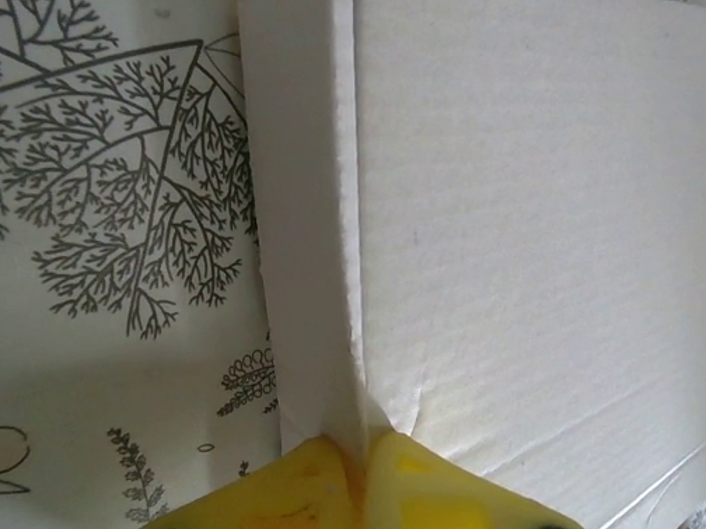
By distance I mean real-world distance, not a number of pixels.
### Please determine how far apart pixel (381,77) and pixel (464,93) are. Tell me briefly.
Between pixel (381,77) and pixel (464,93), the distance is 1.7 centimetres.

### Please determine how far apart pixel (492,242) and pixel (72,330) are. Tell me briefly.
Between pixel (492,242) and pixel (72,330), the distance is 6.9 centimetres.

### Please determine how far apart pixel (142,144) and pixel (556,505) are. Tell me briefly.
Between pixel (142,144) and pixel (556,505), the distance is 12.3 centimetres.

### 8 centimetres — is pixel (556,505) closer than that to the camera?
no

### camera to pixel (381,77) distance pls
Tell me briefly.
Pixel (381,77) appears at a camera distance of 7.5 centimetres.

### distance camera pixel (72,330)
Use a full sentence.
The estimated depth of pixel (72,330) from the camera is 8.1 centimetres.

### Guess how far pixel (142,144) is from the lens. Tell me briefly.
The distance between the lens and pixel (142,144) is 8.3 centimetres.

